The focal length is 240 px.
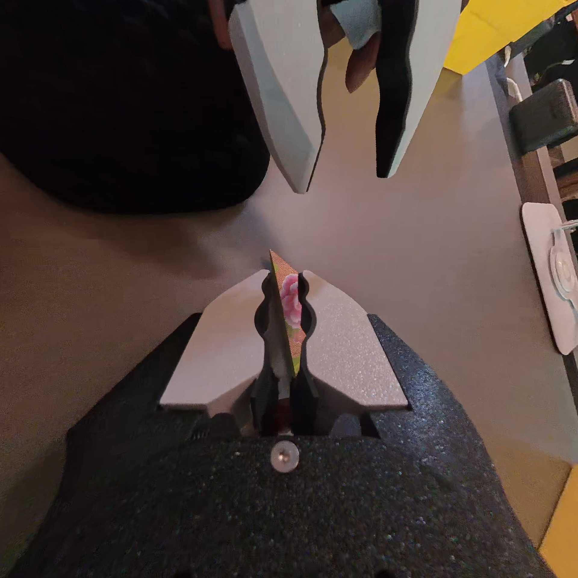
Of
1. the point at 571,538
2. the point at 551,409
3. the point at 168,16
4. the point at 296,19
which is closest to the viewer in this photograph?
the point at 296,19

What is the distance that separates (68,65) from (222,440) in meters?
0.152

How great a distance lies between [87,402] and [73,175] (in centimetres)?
9.4

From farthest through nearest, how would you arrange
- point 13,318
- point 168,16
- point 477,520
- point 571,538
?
point 571,538
point 168,16
point 13,318
point 477,520

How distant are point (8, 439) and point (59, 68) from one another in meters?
0.145

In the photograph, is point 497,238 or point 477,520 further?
point 497,238

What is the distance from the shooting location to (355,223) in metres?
0.192

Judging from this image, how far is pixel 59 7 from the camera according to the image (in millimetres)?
100

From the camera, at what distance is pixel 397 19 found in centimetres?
8.6

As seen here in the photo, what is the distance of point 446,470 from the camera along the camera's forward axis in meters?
0.052

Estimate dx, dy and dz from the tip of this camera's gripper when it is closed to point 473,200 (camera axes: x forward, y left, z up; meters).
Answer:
(0.147, -0.223, 0.098)

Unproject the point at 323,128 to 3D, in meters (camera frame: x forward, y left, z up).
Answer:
(0.085, -0.012, 0.056)

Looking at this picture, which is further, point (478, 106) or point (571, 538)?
point (478, 106)

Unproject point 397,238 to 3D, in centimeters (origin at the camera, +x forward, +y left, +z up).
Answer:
(21.4, -9.6, 4.5)

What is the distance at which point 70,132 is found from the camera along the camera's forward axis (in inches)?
3.82

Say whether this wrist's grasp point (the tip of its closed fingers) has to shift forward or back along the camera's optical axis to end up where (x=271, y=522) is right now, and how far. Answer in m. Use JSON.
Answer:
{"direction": "back", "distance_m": 0.103}

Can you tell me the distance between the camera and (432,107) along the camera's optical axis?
0.909 feet

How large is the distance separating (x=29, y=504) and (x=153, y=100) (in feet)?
0.562

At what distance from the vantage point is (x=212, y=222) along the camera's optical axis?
13.8 cm

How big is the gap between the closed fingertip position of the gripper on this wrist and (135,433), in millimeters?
103

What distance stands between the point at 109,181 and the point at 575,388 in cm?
58.9

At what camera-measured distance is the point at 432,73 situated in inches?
3.65

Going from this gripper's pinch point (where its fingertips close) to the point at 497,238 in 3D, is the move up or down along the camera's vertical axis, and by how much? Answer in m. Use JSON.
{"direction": "up", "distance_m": 0.055}

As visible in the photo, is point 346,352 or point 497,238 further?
point 497,238

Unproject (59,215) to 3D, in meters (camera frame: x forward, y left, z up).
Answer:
(0.106, 0.100, 0.032)

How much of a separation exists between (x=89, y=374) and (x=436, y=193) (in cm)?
31.5

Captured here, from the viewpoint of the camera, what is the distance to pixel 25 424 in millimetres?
92
